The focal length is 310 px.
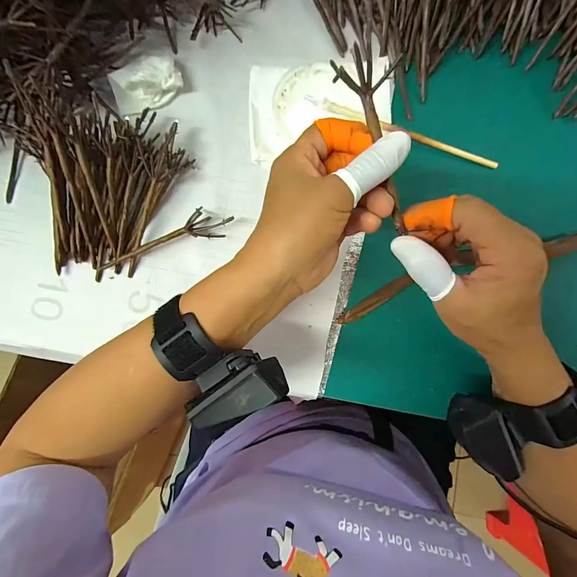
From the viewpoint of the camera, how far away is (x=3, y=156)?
0.326 meters

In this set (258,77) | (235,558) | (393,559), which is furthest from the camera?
(258,77)

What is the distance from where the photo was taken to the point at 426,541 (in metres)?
0.210

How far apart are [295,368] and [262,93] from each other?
27.4cm

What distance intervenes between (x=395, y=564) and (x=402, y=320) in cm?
17.6

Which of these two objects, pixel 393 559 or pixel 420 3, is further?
pixel 420 3

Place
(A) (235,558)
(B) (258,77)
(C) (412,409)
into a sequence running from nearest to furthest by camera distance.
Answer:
(A) (235,558), (C) (412,409), (B) (258,77)

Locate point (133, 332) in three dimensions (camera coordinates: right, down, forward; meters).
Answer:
(-0.107, 0.030, 0.215)

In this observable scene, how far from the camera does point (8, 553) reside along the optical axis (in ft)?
0.497

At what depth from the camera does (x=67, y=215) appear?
0.298 metres

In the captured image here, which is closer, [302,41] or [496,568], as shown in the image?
[496,568]

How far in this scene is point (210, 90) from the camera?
0.323 m

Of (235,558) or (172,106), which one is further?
(172,106)

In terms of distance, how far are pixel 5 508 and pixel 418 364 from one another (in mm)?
302

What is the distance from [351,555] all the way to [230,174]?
317 millimetres

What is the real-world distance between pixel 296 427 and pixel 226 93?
1.243 ft

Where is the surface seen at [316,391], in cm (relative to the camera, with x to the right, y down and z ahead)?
(2.6, 9.5, 29.1)

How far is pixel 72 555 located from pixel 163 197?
0.897 feet

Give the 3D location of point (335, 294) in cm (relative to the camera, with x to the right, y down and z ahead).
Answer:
(4.4, 0.6, 29.1)

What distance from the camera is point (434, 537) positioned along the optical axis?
0.701ft

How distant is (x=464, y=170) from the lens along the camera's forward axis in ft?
1.007

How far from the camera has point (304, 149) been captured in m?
0.198

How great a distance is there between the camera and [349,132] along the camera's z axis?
7.86 inches
